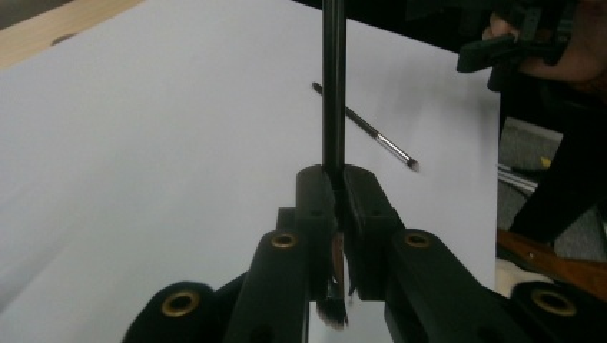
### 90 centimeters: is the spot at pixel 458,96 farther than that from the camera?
No.

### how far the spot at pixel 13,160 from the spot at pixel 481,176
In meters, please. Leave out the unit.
0.420

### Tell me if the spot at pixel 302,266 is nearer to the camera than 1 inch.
No.

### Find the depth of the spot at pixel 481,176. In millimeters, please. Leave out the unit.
313

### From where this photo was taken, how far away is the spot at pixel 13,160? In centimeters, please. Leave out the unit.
25.0

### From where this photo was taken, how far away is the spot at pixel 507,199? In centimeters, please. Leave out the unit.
111.7

